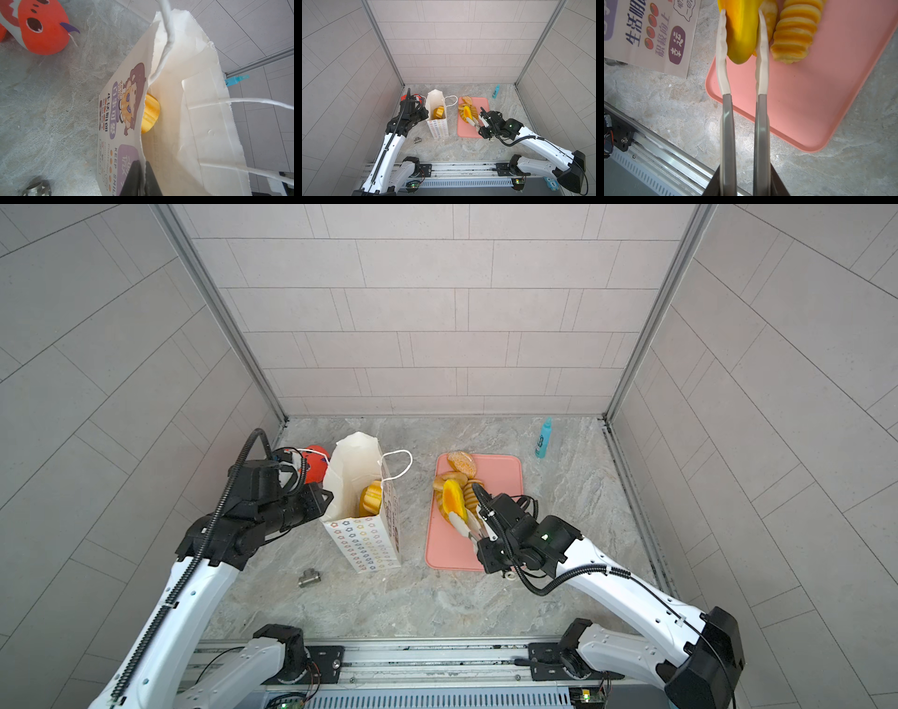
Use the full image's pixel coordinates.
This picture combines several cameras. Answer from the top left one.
### What tool-frame translation puts the tip on the red plush fish seen at x=34, y=27 (mm)?
198 left / 109 up / 192 forward

